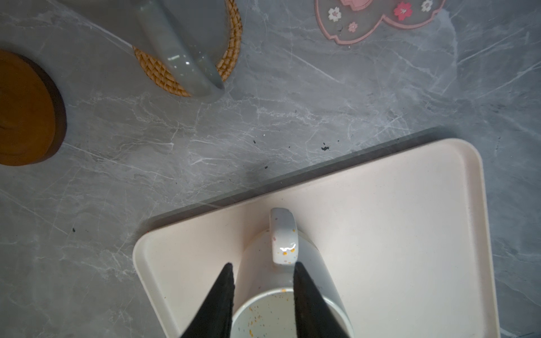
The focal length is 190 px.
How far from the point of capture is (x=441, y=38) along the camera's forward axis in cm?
18.2

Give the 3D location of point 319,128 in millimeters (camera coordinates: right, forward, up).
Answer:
(58, 199, 36)

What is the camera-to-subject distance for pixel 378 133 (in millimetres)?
198

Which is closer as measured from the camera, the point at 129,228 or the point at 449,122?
the point at 449,122

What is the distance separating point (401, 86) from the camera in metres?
0.190

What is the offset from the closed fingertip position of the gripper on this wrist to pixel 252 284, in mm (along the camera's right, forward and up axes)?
(-7, 40, -28)

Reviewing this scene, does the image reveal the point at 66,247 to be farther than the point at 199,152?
Yes

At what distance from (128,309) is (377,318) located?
31.4 centimetres

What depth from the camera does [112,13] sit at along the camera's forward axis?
0.082 m

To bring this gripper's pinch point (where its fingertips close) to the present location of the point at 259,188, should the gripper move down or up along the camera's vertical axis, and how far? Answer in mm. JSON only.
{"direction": "up", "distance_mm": 28}

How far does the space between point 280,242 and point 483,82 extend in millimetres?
250

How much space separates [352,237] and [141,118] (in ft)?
0.862

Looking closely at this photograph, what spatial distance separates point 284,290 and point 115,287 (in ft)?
0.790

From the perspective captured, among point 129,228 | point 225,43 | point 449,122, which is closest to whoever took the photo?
point 225,43

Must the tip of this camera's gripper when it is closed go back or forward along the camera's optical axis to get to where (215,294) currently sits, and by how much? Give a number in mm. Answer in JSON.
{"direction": "back", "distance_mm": 21}

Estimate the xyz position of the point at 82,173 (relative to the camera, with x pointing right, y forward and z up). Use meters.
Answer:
(-0.205, 0.214, -0.009)

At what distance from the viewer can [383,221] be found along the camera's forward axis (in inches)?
8.32

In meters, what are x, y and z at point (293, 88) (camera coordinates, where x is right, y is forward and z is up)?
(0.030, 0.193, 0.074)

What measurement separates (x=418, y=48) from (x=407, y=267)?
0.221 metres

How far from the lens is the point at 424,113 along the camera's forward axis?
19.4 cm

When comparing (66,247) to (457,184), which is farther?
(66,247)

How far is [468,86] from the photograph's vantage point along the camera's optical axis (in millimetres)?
189

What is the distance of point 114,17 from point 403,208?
0.273m

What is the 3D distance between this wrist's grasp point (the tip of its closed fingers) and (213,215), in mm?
132

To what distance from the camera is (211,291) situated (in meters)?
0.074

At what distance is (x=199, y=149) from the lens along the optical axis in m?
0.206

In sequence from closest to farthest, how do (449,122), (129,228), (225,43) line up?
1. (225,43)
2. (449,122)
3. (129,228)
